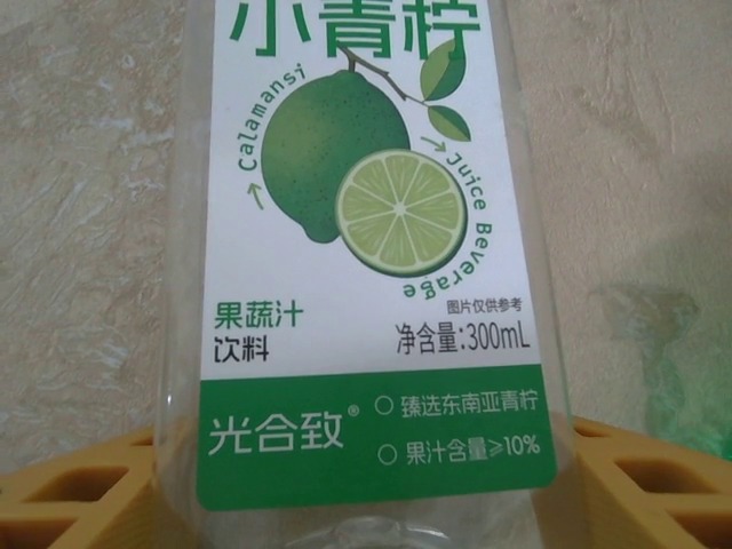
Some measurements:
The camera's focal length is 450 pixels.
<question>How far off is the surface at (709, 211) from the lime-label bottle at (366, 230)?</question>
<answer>Around 128 mm, point to point.</answer>
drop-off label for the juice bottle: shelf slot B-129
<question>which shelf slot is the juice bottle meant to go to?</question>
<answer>the juice bottle goes to shelf slot B-129.</answer>
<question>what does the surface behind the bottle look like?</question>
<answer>it's a beige surface with a mottled, slightly rough-looking texture.</answer>
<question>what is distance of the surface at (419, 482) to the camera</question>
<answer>Estimated at 62 mm.</answer>
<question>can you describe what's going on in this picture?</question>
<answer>a clear plastic drink bottle with a white and green label sits in front of the camera against a beige mottled surface. the label has pictures of green citrus fruit along with chinese and english text. orange-yellow gripper fingers show at the bottom left and right, on either side of the bottle.</answer>
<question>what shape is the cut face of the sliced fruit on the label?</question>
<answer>round, like a circle</answer>
